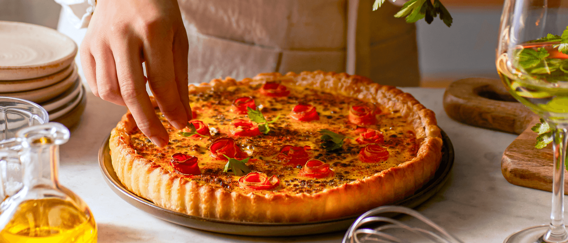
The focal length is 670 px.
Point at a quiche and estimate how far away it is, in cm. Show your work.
Position in the image: (284, 150)
Endpoints: (112, 161), (439, 136)
Span in pixels = √((439 − 112)² + (161 − 136)²) = 328 px
Real span ≈ 29.4 cm
Distance = focal length × real span ÷ span in pixels = 670 × 29.4 ÷ 328 = 60.1 cm
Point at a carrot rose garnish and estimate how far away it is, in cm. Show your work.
Position in the image: (258, 181)
Endpoints: (238, 180), (279, 182)
Span in pixels = √((279 − 238)² + (182 − 180)²) = 41 px
Real span ≈ 3.3 cm
Distance = focal length × real span ÷ span in pixels = 670 × 3.3 ÷ 41 = 53.9 cm
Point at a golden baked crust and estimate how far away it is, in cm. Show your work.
Position in the image: (287, 202)
Endpoints: (123, 182), (441, 143)
Span in pixels = √((441 − 123)² + (182 − 143)²) = 320 px
Real span ≈ 25.3 cm
Distance = focal length × real span ÷ span in pixels = 670 × 25.3 ÷ 320 = 53.0 cm
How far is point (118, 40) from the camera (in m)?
0.518
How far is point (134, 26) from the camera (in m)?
0.527
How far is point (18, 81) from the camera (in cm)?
61.8
